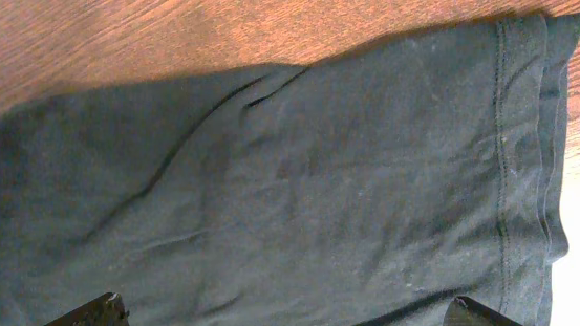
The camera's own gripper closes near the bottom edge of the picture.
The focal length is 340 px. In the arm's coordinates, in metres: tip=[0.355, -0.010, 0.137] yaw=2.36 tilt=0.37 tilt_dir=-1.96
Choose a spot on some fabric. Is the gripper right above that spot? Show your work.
Fabric: pixel (290, 200)
Going straight down, the gripper lands at: (317, 218)
Gap right in the picture ≈ -0.019 m
Gap up in the picture ≈ 0.012 m
Picture right, in the arm's axes = (cos(yaw), sin(yaw)) = (cos(2.36), sin(2.36)) = (-0.710, 0.704)
Picture up, in the arm's axes = (-sin(yaw), cos(yaw)) = (-0.704, -0.710)
Move = gap right · picture right + gap up · picture up = -0.019 · (-0.710, 0.704) + 0.012 · (-0.704, -0.710) = (0.005, -0.022) m
New position = tip + move = (0.355, -0.010) + (0.005, -0.022) = (0.360, -0.032) m
Length of the move = √(0.005² + (-0.022)²) = 0.023 m
Lined up (within 0.02 m)? 0.023 ≥ 0.02, so no
